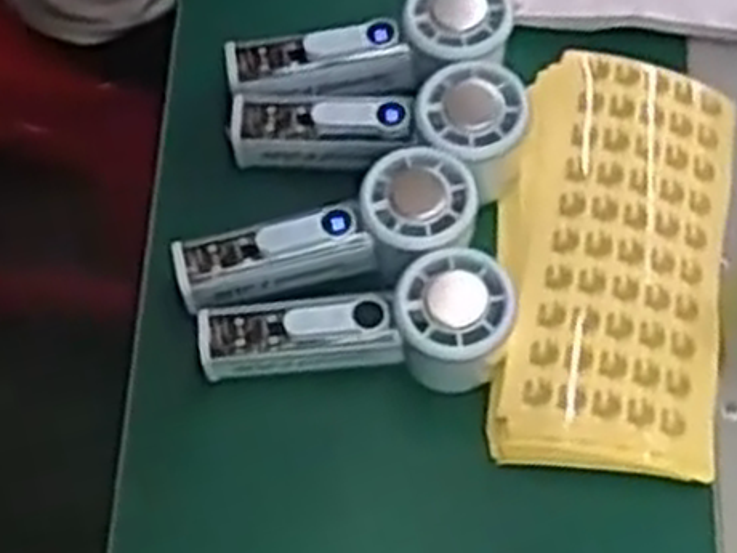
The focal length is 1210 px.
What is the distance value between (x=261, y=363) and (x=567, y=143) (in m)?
0.21

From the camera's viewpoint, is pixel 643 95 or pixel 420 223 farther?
pixel 643 95

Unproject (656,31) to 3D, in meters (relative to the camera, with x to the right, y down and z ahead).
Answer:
(0.164, -0.138, 0.730)

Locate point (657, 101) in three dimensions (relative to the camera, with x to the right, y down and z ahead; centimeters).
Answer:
(15.8, -9.4, 69.4)

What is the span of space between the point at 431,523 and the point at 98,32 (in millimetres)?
531

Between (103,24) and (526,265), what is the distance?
18.30 inches

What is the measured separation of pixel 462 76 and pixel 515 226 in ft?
0.27

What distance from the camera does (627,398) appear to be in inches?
23.77

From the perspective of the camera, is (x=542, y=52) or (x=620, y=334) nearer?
(x=620, y=334)

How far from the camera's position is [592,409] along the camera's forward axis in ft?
1.97

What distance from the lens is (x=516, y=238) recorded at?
25.72 inches

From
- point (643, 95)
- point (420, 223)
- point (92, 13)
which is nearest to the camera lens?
point (420, 223)

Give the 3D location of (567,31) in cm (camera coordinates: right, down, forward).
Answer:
(11.3, -13.8, 72.6)

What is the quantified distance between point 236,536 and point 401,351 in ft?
0.41

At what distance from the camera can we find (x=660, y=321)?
2.055 ft

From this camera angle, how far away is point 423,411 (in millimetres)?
618

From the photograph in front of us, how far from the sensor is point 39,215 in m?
1.44

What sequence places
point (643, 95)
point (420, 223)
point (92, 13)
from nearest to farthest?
point (420, 223) → point (643, 95) → point (92, 13)

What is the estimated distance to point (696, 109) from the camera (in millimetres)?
699

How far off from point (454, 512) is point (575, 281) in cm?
13.4

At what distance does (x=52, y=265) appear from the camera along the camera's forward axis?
4.672 feet

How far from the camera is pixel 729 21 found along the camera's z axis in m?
0.74
